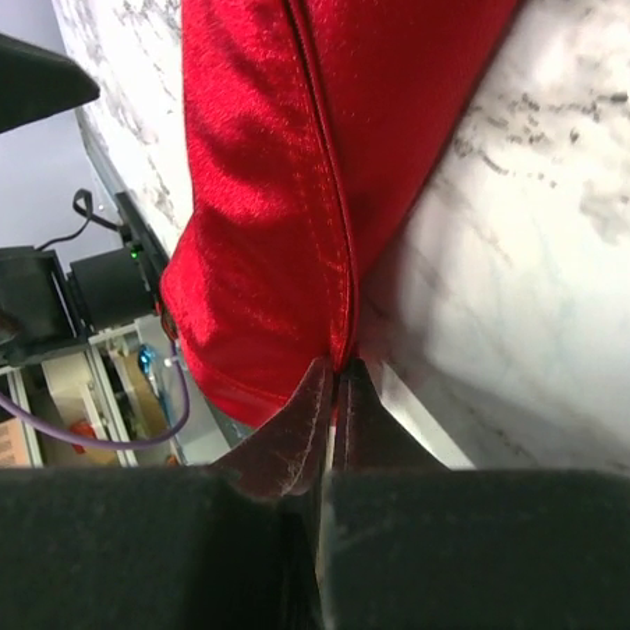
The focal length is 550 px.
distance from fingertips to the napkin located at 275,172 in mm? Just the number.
64
